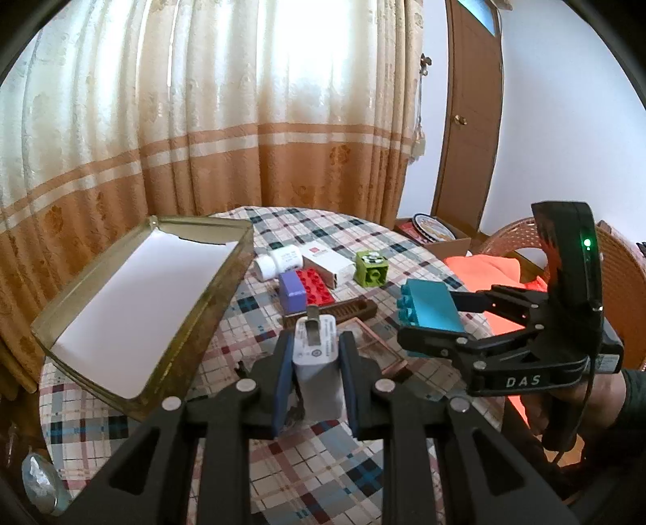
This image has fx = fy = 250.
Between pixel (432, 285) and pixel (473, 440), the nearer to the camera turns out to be pixel (473, 440).
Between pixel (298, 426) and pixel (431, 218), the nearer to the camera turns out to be pixel (298, 426).
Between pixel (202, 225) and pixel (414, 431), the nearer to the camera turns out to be pixel (414, 431).
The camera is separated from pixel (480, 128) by 120.3 centimetres.
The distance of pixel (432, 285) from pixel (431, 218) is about 116.4 centimetres.
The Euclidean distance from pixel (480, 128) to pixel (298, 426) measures 193.0 centimetres.
